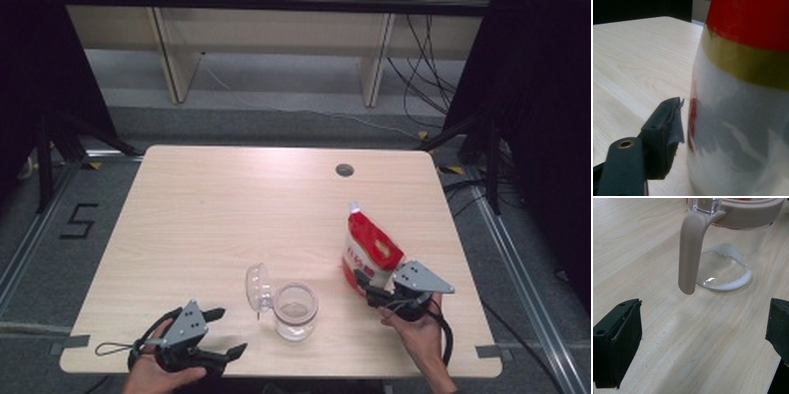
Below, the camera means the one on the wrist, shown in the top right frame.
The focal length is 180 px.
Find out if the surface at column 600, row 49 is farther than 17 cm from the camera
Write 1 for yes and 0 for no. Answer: 1
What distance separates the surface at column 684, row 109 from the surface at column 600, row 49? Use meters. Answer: 0.279
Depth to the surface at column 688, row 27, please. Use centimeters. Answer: 56.5
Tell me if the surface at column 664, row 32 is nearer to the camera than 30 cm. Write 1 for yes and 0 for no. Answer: 0
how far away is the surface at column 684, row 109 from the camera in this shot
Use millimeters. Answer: 237
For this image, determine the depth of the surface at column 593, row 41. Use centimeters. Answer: 44.3
